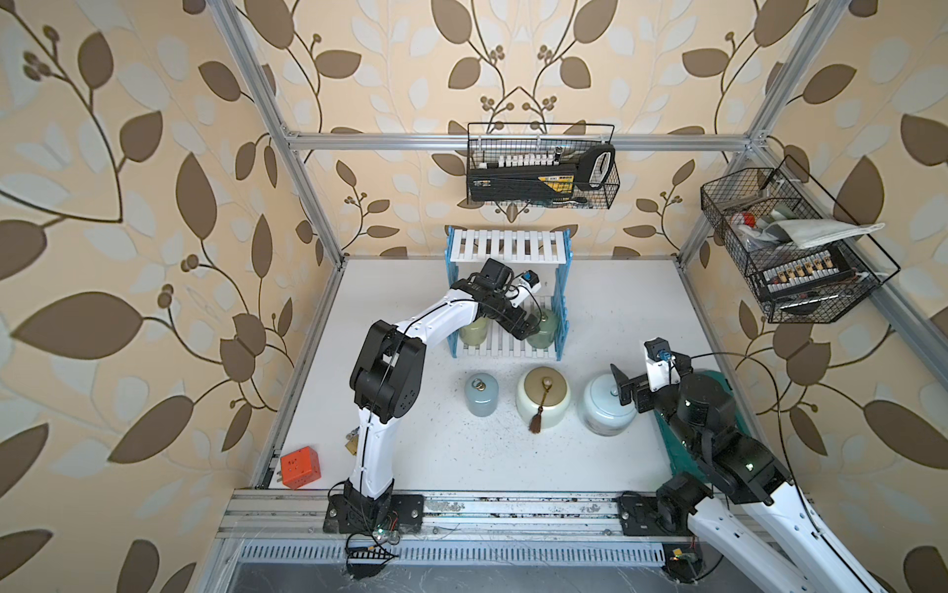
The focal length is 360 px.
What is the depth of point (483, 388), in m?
0.842
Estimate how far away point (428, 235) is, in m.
1.196
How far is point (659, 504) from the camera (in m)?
0.669
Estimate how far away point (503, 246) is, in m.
1.182
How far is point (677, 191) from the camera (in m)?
1.065
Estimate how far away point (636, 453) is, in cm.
83.8
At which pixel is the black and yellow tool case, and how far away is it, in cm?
(593, 171), 88.4 cm
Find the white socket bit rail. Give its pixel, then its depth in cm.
(504, 161), 84.5 cm
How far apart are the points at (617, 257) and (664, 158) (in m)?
0.369
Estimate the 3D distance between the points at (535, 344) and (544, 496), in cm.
36.1
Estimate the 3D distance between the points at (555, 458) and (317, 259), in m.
0.914
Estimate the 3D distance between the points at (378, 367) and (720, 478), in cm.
51.3
